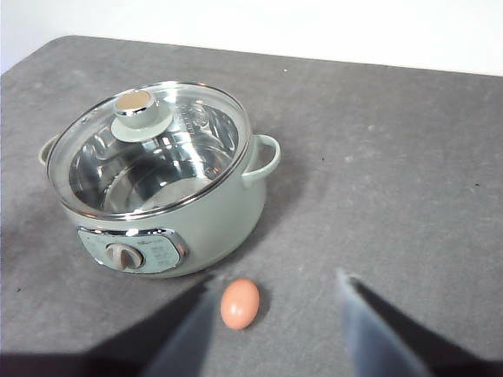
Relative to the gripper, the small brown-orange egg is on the left.
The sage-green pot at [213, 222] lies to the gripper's left.
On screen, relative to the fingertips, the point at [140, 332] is lower.
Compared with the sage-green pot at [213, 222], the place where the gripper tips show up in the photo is lower.
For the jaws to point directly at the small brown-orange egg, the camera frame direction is down.
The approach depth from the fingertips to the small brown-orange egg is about 0.246 m.
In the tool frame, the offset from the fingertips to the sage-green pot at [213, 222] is 0.078 m left, 0.100 m down and 0.281 m forward.
